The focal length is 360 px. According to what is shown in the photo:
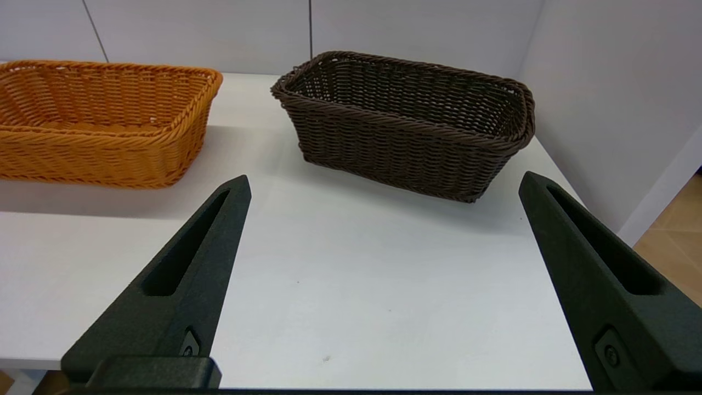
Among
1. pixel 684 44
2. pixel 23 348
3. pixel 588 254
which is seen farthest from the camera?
pixel 684 44

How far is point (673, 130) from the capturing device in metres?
0.345

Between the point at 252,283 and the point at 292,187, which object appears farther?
the point at 292,187

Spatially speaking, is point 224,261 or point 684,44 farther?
point 684,44

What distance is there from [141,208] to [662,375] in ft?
1.415

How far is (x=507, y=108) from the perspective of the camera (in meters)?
0.455

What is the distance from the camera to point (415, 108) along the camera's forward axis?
51.9 cm

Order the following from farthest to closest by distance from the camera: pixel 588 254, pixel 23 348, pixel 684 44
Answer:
pixel 684 44, pixel 23 348, pixel 588 254

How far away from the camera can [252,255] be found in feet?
1.112

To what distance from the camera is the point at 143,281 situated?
78mm

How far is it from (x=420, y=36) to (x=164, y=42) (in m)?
0.487

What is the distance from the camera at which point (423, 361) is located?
264 millimetres

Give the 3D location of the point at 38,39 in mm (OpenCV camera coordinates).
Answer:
(-606, -309, 682)

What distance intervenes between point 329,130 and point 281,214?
0.109 metres

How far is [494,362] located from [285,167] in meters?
0.317

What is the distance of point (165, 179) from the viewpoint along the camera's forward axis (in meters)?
0.407

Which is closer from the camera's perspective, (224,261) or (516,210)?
(224,261)

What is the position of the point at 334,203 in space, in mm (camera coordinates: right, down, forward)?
(-20, 5, 402)

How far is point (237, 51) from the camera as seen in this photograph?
2.226ft

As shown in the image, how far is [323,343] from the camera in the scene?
0.273 m

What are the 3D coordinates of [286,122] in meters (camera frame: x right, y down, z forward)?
(-0.102, -0.121, 0.553)

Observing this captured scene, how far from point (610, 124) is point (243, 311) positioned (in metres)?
0.466

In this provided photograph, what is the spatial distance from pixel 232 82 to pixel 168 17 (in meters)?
0.158
